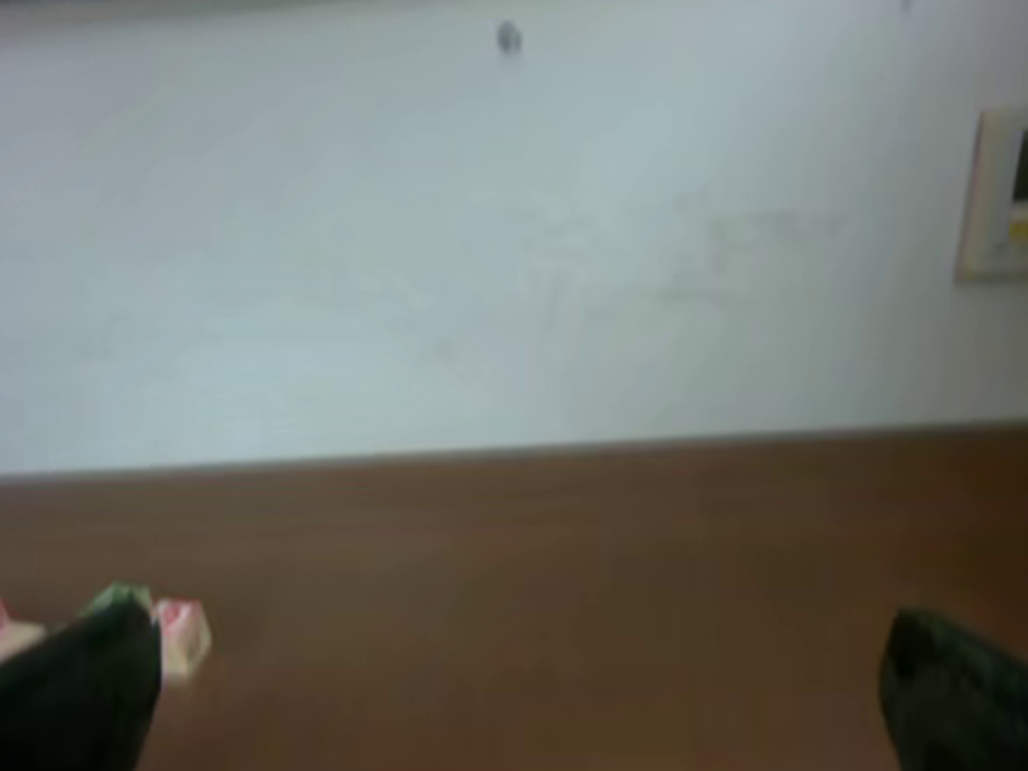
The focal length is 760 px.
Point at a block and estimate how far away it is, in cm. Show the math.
Pixel: (178, 613)
Endpoints: (180, 601), (189, 675)
Apparent span = √((189 - 180)² + (675 - 601)²) = 75 px
Actual span ≈ 4.4 cm
Depth = focal length × actual span / apparent span = 760 × 4.4 / 75 = 44.6 cm
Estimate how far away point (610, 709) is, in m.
0.41
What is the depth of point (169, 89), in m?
0.56
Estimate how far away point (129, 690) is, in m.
0.09
